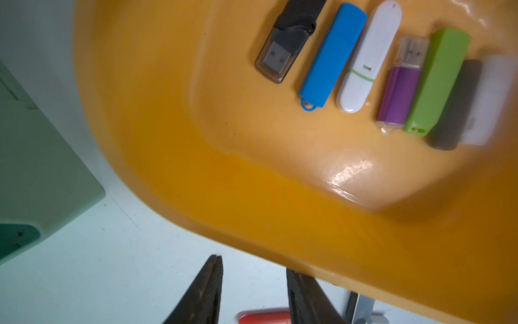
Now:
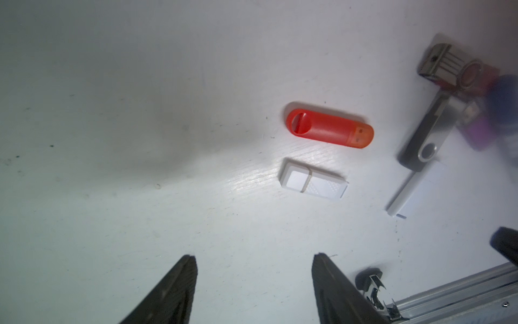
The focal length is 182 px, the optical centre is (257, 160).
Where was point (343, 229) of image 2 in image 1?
out of view
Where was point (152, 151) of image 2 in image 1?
out of view
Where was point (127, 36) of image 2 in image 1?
[127, 309]
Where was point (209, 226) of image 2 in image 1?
out of view
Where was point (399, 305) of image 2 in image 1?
out of view
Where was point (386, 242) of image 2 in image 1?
out of view
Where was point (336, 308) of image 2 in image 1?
on the gripper
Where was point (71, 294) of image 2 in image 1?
out of view
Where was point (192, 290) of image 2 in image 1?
on the gripper
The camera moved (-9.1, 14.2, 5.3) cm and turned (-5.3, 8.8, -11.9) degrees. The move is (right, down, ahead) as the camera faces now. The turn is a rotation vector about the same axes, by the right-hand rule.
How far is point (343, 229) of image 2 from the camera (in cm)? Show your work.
Match in image 1: out of view, so can't triangulate
Depth: about 17.0 cm
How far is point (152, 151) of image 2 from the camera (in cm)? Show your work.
Match in image 1: out of view, so can't triangulate
Depth: about 11.9 cm
